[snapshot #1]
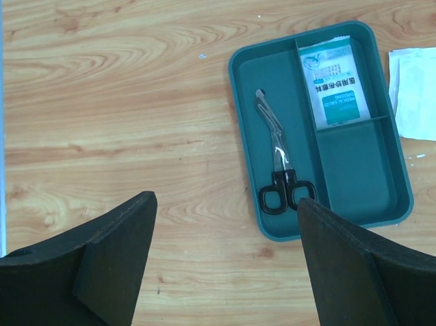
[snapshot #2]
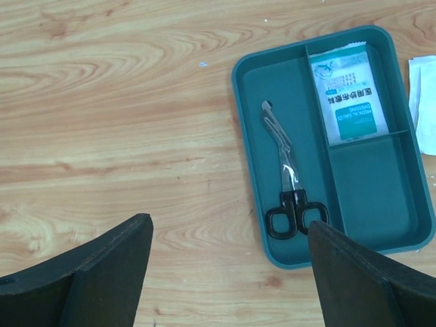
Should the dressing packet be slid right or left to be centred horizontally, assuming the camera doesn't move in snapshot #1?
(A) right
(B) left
(B) left
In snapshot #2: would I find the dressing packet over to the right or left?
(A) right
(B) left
(A) right
